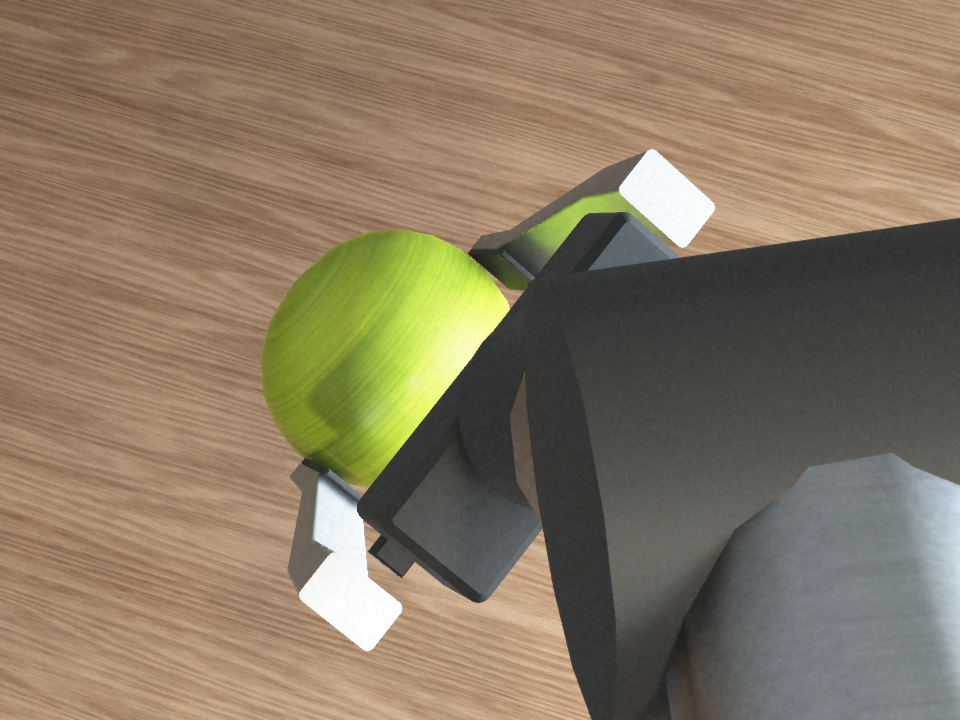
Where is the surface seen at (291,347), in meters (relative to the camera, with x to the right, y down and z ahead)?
(-0.048, -0.003, 0.571)

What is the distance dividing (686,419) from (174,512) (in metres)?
0.585

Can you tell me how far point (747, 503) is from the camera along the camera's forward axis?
0.315 meters

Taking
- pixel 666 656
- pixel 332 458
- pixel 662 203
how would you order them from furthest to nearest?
pixel 332 458 → pixel 662 203 → pixel 666 656

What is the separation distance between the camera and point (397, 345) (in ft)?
1.840

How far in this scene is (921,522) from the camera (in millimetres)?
310

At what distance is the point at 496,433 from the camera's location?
1.442 feet

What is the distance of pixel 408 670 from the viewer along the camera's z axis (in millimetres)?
833

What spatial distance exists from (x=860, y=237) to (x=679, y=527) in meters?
0.060

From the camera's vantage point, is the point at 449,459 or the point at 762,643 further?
the point at 449,459

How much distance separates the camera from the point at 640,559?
315 millimetres

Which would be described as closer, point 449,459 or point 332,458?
point 449,459

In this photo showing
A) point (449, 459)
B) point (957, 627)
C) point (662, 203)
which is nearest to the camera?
point (957, 627)

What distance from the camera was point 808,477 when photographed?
12.42 inches

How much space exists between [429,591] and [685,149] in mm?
261

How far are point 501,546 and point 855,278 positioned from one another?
0.520ft

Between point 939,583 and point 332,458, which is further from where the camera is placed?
point 332,458

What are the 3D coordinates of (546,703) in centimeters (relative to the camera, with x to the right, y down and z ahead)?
(2.4, 12.5, 82.3)

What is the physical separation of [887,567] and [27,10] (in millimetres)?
836

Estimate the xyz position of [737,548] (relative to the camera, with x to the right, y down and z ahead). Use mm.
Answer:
(36, 26, 314)

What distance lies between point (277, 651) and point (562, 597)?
18.97 inches

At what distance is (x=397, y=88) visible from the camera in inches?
40.69

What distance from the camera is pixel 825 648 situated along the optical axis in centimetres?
29.6
